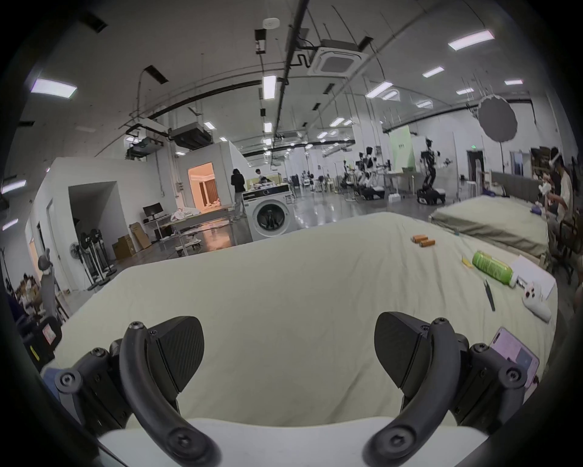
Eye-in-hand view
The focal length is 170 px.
The depth of the spot at (x=321, y=85) is 589 cm.
Of the spot at (x=146, y=285) and the spot at (x=171, y=149), the one sitting further away is the spot at (x=171, y=149).
Measured from the camera, the spot at (x=248, y=203) is 205 cm away.
